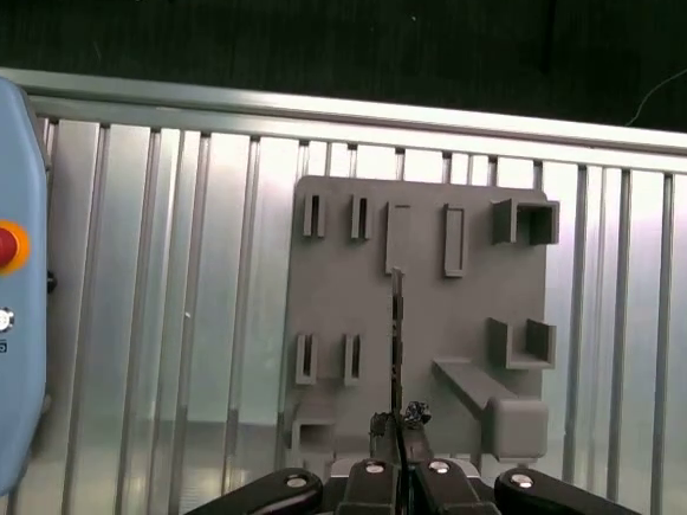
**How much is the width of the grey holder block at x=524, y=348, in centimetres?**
Somewhere near 4.9 cm.

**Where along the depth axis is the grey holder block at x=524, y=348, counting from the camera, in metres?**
0.376 m or so.

